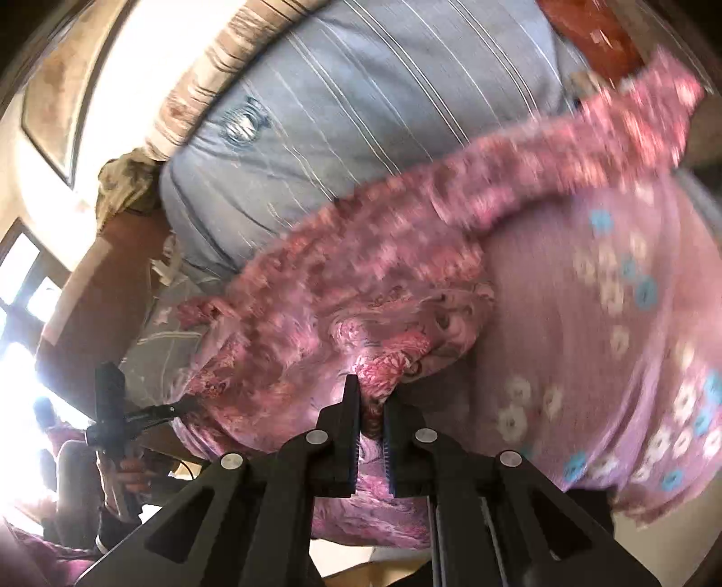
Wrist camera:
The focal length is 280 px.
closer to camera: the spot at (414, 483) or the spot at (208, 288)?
The spot at (414, 483)

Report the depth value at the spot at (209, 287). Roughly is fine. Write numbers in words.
Seventy-seven centimetres

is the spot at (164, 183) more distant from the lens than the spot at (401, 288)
Yes

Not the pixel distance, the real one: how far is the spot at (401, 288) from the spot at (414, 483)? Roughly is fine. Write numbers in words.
Twenty-four centimetres

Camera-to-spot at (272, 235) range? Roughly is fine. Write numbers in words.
Sixty-seven centimetres

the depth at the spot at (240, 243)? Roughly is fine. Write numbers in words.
Seventy-three centimetres

